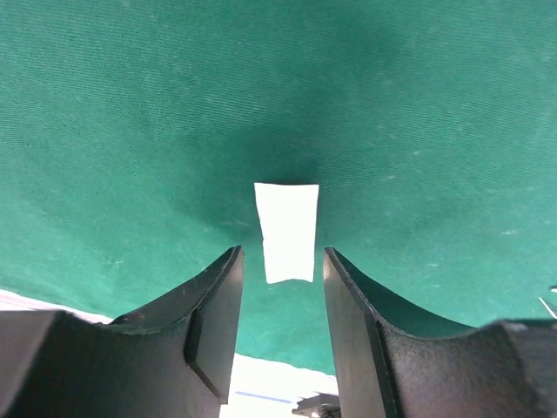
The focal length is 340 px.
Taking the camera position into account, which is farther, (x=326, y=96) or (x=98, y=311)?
(x=98, y=311)

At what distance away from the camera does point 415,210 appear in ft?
0.446

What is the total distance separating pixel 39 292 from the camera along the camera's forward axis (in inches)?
7.82

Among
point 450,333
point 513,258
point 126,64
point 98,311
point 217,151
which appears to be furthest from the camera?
point 98,311

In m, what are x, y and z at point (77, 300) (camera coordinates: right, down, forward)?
(-0.126, 0.052, 0.205)

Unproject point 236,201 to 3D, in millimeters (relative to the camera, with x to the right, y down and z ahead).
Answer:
(-19, -5, 136)

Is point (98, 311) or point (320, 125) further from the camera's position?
point (98, 311)

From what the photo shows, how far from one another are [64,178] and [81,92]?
43 mm

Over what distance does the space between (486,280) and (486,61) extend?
12.6 cm

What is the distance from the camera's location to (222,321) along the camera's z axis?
10.3 centimetres

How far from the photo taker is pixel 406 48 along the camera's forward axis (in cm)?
8.8

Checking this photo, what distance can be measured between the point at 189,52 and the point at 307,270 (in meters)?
0.115

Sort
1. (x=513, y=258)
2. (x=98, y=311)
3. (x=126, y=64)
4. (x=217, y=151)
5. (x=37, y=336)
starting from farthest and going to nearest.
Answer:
1. (x=98, y=311)
2. (x=513, y=258)
3. (x=217, y=151)
4. (x=126, y=64)
5. (x=37, y=336)

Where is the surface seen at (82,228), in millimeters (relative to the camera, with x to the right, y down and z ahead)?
(-91, 6, 152)

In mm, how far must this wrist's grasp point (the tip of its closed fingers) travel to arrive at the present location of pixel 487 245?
92

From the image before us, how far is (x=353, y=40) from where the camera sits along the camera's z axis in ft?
0.285

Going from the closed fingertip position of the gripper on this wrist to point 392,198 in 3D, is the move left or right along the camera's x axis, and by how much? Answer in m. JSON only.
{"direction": "right", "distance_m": 0.043}

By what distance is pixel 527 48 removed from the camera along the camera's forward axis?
0.285 ft

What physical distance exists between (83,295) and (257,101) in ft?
0.557

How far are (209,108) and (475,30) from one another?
0.074m

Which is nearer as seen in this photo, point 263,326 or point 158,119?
point 158,119

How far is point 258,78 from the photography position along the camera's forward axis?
96 millimetres

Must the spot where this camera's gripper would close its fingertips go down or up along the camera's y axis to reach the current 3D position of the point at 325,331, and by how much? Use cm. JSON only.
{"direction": "down", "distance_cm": 6.1}

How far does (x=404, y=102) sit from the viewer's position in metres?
0.100

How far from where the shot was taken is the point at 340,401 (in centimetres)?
10.8

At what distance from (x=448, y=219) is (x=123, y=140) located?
0.127m

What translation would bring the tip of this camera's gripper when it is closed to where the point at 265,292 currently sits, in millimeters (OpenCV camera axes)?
(-10, 26, 43)
